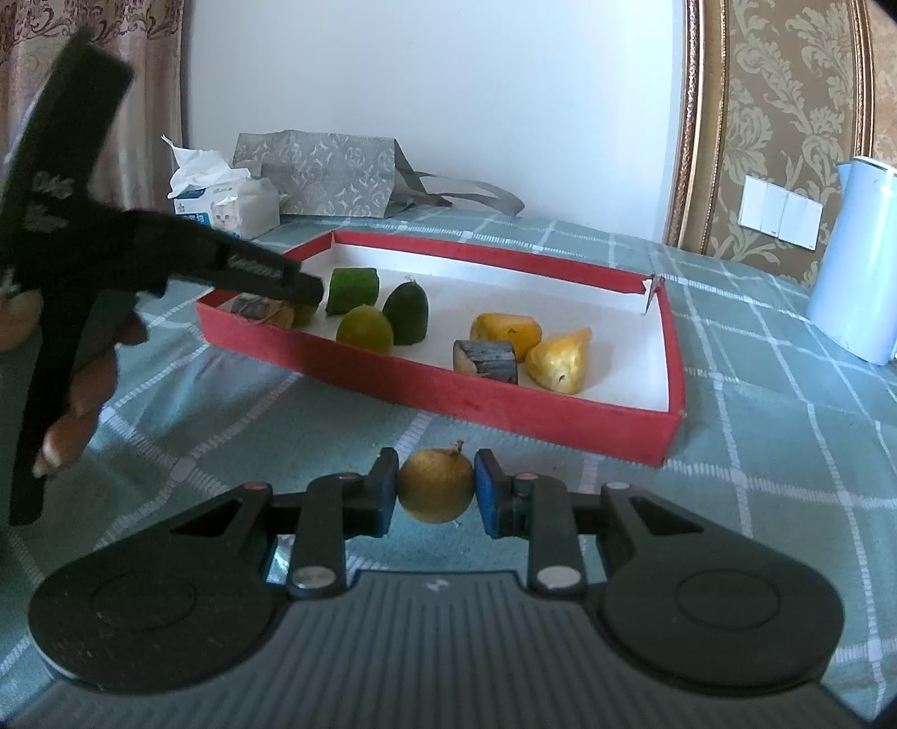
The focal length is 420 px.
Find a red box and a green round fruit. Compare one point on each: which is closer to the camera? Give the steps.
Red box: at (621, 431), depth ≈ 18.5 cm
Green round fruit: at (365, 327), depth ≈ 24.6 cm
Depths: 18.5 < 24.6
Closer: red box
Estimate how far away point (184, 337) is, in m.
0.289
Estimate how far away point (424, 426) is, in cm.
21.8
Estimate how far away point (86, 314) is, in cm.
11.9
